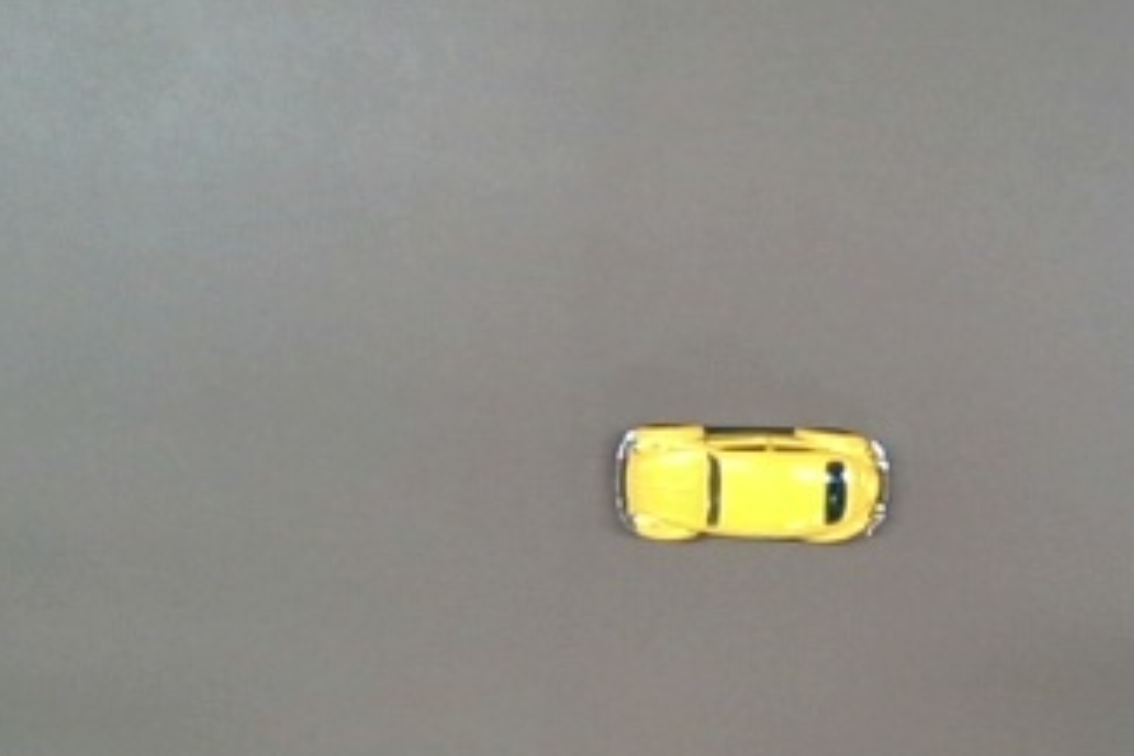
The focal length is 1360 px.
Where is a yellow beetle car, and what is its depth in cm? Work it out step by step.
Pixel: (691, 481)
Edge pixels: (617, 483), (887, 483)
Size in the image = 887 - 617 = 270 px
Actual size ≈ 11.1 cm
Depth = focal length × actual size / size in the image = 1360 × 11.1 / 270 = 55.9 cm
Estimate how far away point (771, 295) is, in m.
0.574
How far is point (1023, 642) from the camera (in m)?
0.591
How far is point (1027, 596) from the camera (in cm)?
58.9
